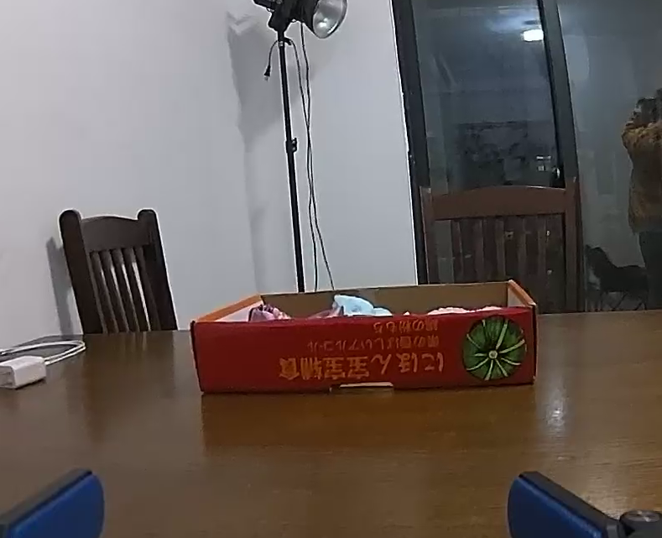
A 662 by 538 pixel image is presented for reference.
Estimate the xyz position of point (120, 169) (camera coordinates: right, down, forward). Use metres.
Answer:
(-0.500, -0.246, 1.427)

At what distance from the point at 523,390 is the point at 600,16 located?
212.7 cm

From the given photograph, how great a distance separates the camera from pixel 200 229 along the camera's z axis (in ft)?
6.129

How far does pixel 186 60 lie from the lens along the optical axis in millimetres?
1827

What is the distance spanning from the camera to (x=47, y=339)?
1030 millimetres

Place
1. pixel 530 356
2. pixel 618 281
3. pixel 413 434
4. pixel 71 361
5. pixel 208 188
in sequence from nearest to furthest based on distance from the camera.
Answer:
1. pixel 413 434
2. pixel 530 356
3. pixel 71 361
4. pixel 208 188
5. pixel 618 281

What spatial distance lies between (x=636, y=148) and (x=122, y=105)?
1.805 metres

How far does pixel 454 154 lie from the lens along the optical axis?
7.542 feet

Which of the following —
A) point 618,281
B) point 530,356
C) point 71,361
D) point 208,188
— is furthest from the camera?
point 618,281

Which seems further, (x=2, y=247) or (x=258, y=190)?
(x=258, y=190)

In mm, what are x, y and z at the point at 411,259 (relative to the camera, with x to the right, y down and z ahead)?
(289, -35, 2236)

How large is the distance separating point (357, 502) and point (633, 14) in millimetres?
2391

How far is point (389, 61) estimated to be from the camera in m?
2.193

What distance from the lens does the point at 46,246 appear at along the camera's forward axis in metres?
1.127

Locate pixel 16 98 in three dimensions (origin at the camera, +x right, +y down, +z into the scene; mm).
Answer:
(-586, -334, 1043)

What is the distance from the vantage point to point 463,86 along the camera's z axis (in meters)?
2.268

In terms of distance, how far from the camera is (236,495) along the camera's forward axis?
1.165 feet

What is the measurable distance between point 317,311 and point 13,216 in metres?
0.626

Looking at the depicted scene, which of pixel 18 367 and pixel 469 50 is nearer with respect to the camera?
pixel 18 367

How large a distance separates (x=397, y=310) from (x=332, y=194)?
151.2 centimetres

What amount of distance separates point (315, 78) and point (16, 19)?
4.371ft

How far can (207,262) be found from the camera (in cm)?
192.4

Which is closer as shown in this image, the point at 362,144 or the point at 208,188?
the point at 208,188
